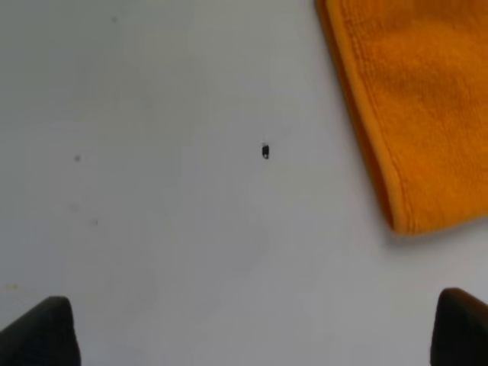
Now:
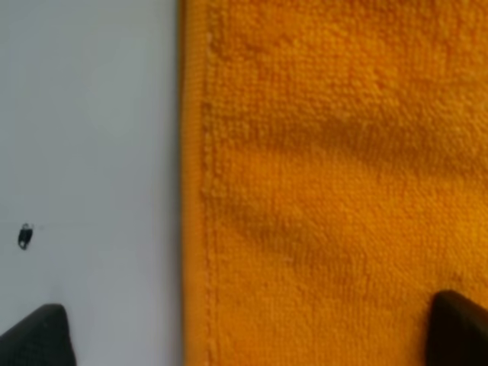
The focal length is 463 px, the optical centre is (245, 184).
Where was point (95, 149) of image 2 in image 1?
[285, 84]
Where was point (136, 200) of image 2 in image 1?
[316, 104]
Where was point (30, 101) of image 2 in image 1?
[243, 71]
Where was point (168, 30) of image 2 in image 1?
out of view
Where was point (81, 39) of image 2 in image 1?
[261, 24]
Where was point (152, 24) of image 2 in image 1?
out of view
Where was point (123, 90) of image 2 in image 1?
[291, 43]
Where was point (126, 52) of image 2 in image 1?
[287, 20]
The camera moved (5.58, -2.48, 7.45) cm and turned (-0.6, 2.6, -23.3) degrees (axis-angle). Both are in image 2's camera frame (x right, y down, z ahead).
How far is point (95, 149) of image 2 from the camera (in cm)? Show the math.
Match in image 1: (285, 84)
Lens distortion: small
With the camera's turn undone = (285, 84) rotated by (0.6, -2.6, 23.3) degrees = (302, 99)
Shift in x = 302 - 95 = 207 px
Pixels from centre = 302 - 245 = 57 px
Depth = (focal length * move right - pixels from centre * move ahead) / shift = (463 * 5.58 - 57 * 7.45) / 207 = (2583.54 - 424.65) / 207 = 2158.89 / 207 = 10.4 cm
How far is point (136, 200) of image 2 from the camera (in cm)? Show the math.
Match in image 1: (316, 104)
Lens distortion: small
With the camera's turn undone = (316, 104) rotated by (0.6, -2.6, 23.3) degrees = (322, 130)
Shift in x = 322 - 136 = 186 px
Pixels from centre = 322 - 245 = 77 px
Depth = (focal length * move right - pixels from centre * move ahead) / shift = (463 * 5.58 - 77 * 7.45) / 186 = (2583.54 - 573.65) / 186 = 2009.89 / 186 = 10.8 cm
